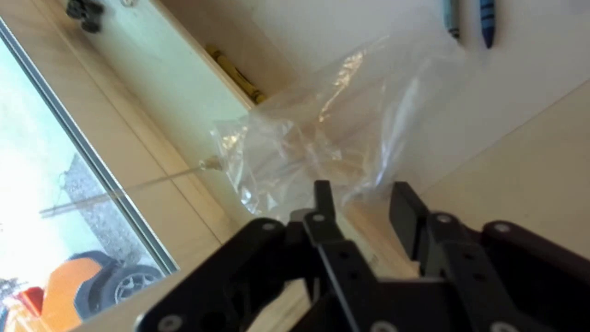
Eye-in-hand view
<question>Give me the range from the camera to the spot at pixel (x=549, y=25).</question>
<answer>The camera is 20.6 centimetres from the spot at pixel (x=549, y=25).</answer>
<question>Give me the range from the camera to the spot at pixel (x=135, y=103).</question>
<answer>The camera is 31.1 centimetres from the spot at pixel (x=135, y=103).</answer>
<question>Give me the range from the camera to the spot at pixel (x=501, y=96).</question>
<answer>The camera is 22.7 centimetres from the spot at pixel (x=501, y=96).</answer>
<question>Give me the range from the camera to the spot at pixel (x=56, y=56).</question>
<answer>The camera is 29.7 centimetres from the spot at pixel (x=56, y=56).</answer>
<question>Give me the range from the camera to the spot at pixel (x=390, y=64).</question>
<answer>The camera is 26.0 centimetres from the spot at pixel (x=390, y=64).</answer>
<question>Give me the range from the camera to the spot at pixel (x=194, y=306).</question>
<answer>The camera is 8.3 centimetres from the spot at pixel (x=194, y=306).</answer>
